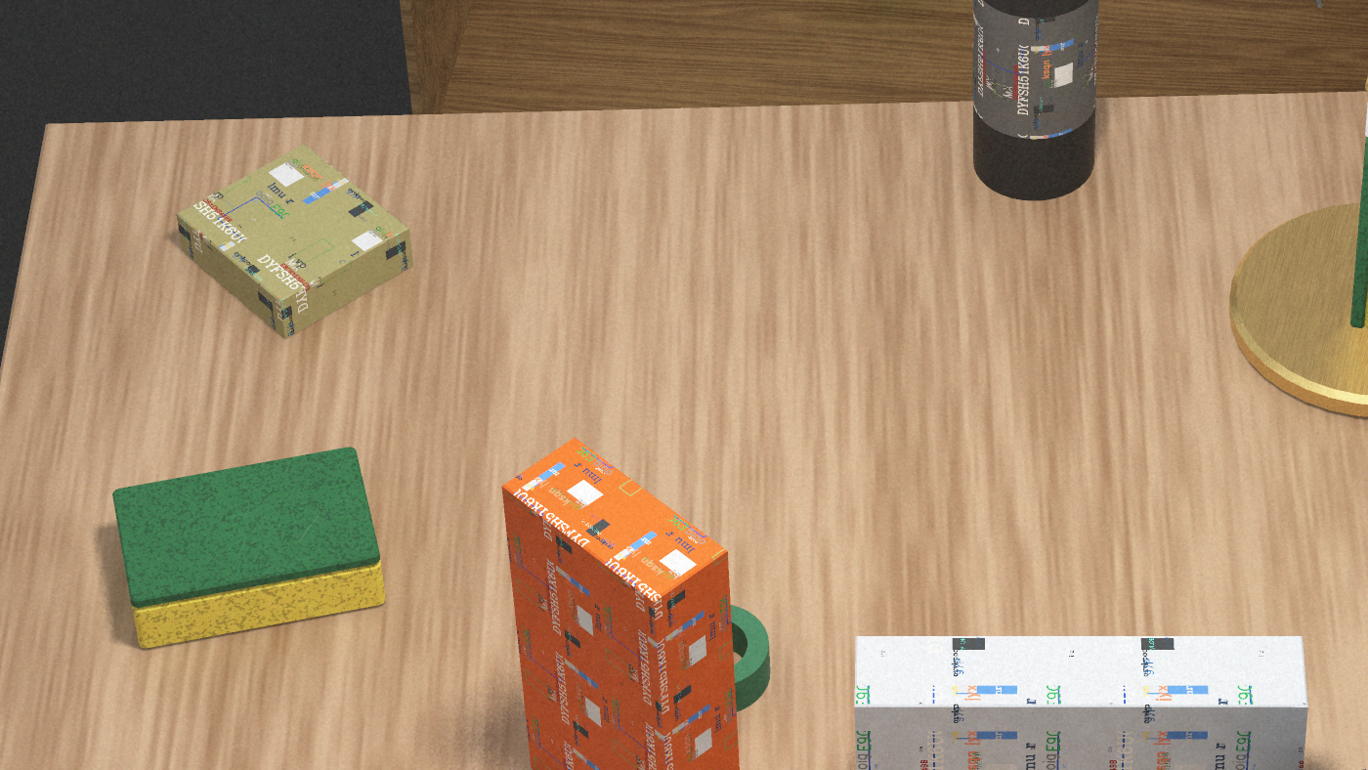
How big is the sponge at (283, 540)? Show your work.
Real size ≈ 11.2 cm
Edge pixels: (125, 569), (372, 524)
Size in pixels = √((372 - 125)² + (569 - 524)²) = 251 px
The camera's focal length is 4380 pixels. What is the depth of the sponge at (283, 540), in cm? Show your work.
Depth = focal length × real size / size in pixels = 4380 × 11.2 / 251 = 195.4 cm
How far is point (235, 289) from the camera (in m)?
2.124
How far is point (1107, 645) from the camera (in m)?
1.821
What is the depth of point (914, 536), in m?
1.991
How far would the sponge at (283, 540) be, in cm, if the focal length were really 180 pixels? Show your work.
Depth = focal length × real size / size in pixels = 180 × 11.2 / 251 = 8.0 cm
